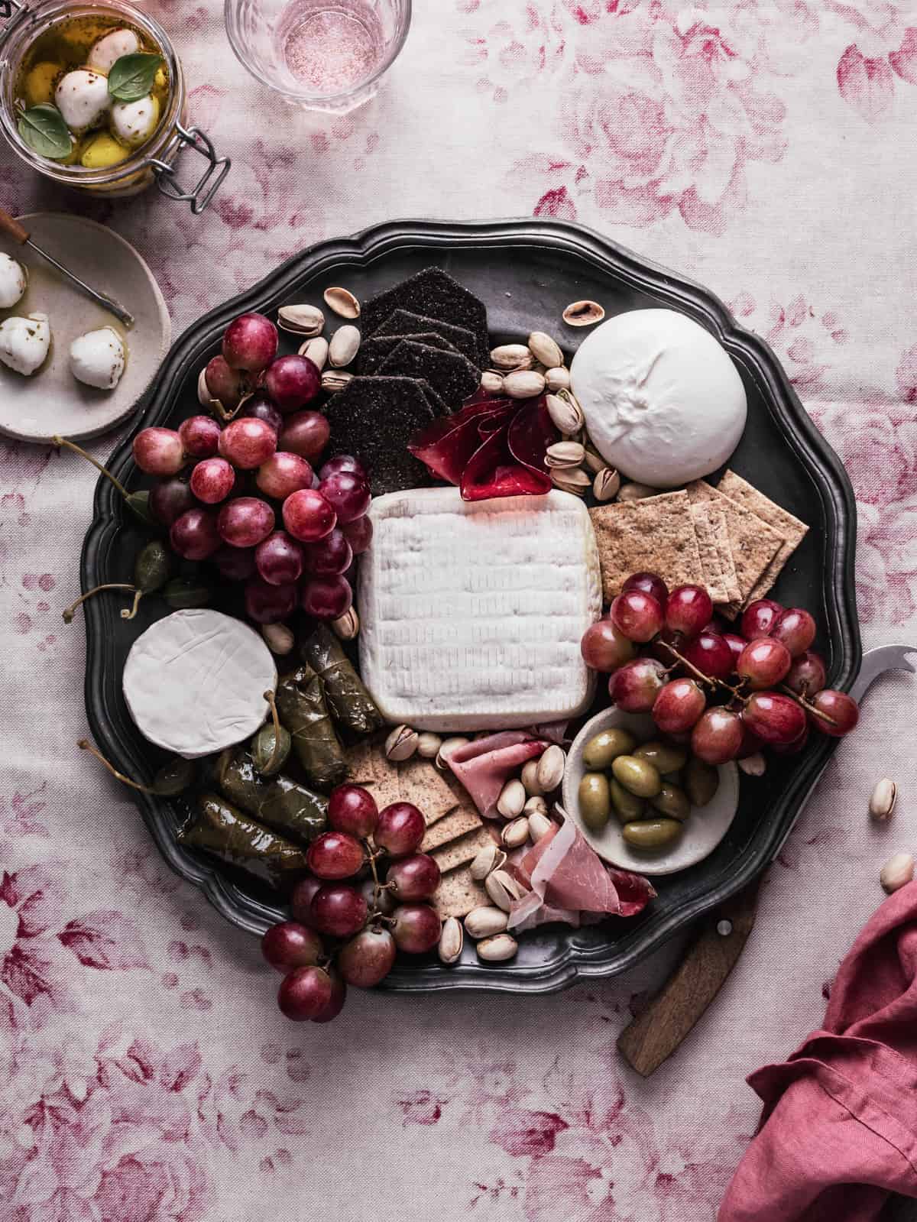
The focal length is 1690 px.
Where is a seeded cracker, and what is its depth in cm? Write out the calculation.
Location: (772, 520)
Endpoints: (733, 471), (779, 575)
Size in the image = sqrt((779 - 733)**2 + (575 - 471)**2) = 114 px
Actual size ~ 5.1 cm
Depth = focal length * actual size / size in the image = 1690 * 5.1 / 114 = 75.6 cm
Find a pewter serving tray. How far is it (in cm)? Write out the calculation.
Location: (516, 312)
Endpoints: (351, 238), (694, 917)
Size in the image = sqrt((694 - 351)**2 + (917 - 238)**2) = 761 px
Actual size ~ 34.3 cm
Depth = focal length * actual size / size in the image = 1690 * 34.3 / 761 = 76.2 cm
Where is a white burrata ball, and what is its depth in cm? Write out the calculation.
Location: (659, 396)
Endpoints: (602, 324), (715, 468)
Size in the image = sqrt((715 - 602)**2 + (468 - 324)**2) = 183 px
Actual size ~ 8.1 cm
Depth = focal length * actual size / size in the image = 1690 * 8.1 / 183 = 74.8 cm
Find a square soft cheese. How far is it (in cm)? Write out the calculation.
Location: (478, 607)
Endpoints: (395, 722), (564, 493)
Size in the image = sqrt((564 - 395)**2 + (722 - 493)**2) = 285 px
Actual size ~ 12.9 cm
Depth = focal length * actual size / size in the image = 1690 * 12.9 / 285 = 76.5 cm
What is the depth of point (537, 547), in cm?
76.2
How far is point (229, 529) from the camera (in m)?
0.72
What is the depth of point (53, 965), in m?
0.80
